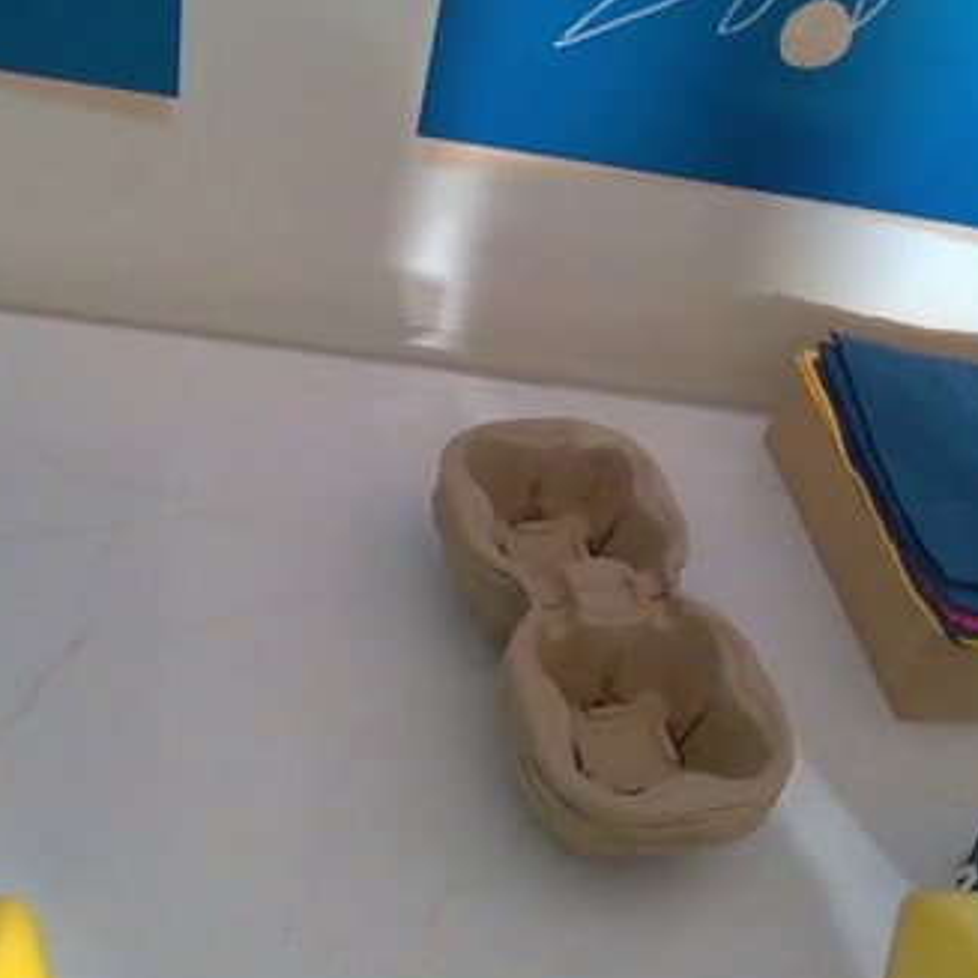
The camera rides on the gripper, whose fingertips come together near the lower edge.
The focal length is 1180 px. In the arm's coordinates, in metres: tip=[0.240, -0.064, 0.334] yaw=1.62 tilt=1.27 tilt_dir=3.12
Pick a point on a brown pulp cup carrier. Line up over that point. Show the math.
Brown pulp cup carrier: at (647, 722)
Going straight down, the gripper lands: below the picture
Offset right in the picture ≈ 0.140 m
Offset up in the picture ≈ 0.257 m
Picture right, in the arm's axes = (cos(yaw), sin(yaw)) = (cos(1.62), sin(1.62)) = (-0.049, 0.999)
Picture up, in the arm's axes = (-sin(yaw), cos(yaw)) = (-0.999, -0.049)
Move = offset right × picture right + offset up × picture up = 0.140 × (-0.049, 0.999) + 0.257 × (-0.999, -0.049) = (-0.264, 0.127) m
New position = tip + move = (0.240, -0.064) + (-0.264, 0.127) = (-0.024, 0.063) m
Distance to move = √((-0.264)² + 0.127²) = 0.293 m
Already lined up (within 0.02 m)? 0.293 ≥ 0.02, so no
